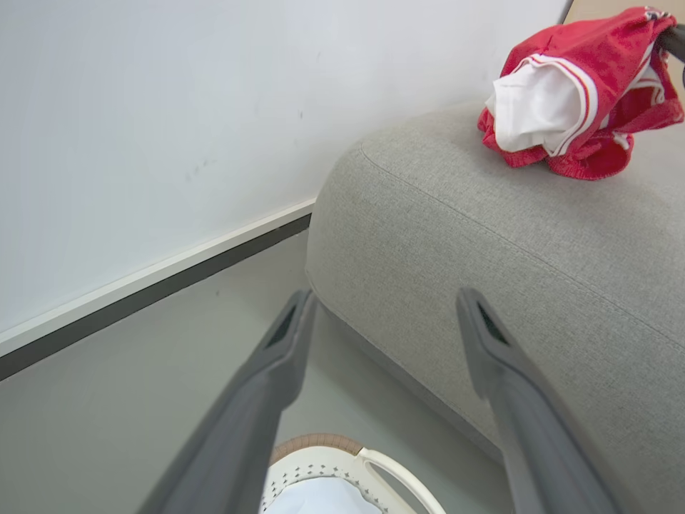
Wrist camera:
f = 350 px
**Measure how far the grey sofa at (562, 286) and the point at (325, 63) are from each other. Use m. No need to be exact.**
0.53 metres

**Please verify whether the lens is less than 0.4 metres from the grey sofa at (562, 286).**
Yes

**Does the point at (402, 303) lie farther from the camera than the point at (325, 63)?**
No

